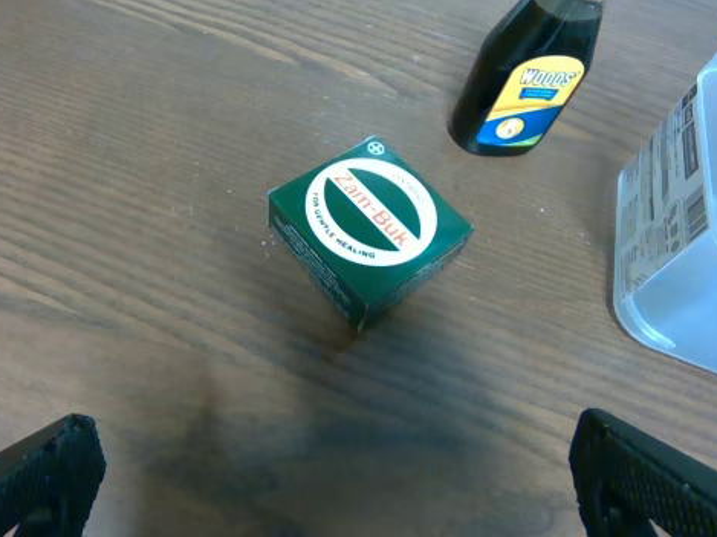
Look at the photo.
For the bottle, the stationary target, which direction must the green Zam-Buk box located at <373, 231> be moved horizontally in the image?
right
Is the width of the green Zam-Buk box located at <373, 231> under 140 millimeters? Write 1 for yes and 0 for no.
1
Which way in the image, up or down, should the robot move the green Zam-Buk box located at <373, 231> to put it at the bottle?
up
